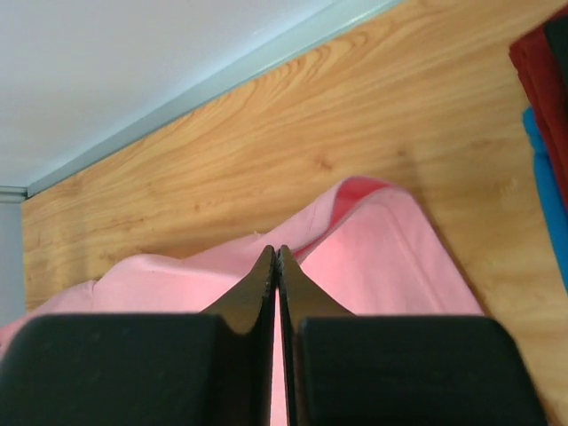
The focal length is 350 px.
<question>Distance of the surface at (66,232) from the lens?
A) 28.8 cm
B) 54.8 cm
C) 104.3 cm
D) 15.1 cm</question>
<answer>B) 54.8 cm</answer>
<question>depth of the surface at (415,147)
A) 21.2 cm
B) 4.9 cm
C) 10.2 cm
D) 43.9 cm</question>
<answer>A) 21.2 cm</answer>
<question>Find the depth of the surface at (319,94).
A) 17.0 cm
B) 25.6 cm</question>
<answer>B) 25.6 cm</answer>
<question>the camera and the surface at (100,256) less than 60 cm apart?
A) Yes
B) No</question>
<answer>A) Yes</answer>
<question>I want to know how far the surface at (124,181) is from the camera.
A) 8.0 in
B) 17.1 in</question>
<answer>B) 17.1 in</answer>
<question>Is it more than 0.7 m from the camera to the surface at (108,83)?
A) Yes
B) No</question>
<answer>B) No</answer>
